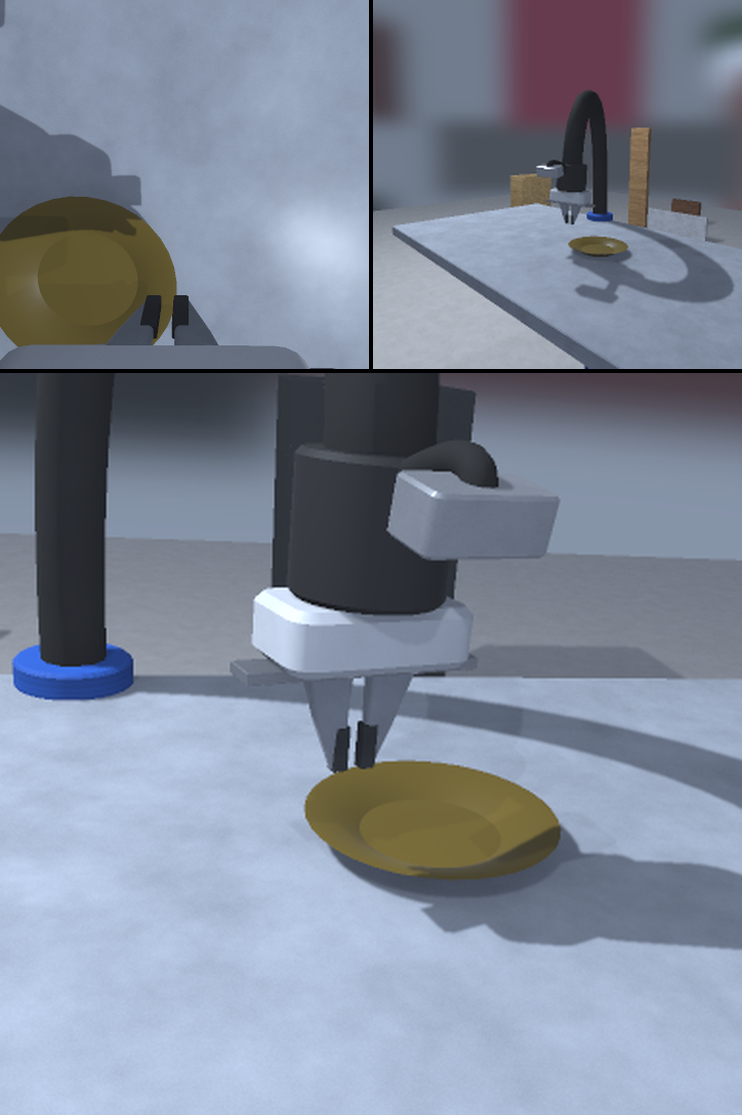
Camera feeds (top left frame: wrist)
remaining end effector advance to the plate: 57 mm
the plate left or right of hand: left
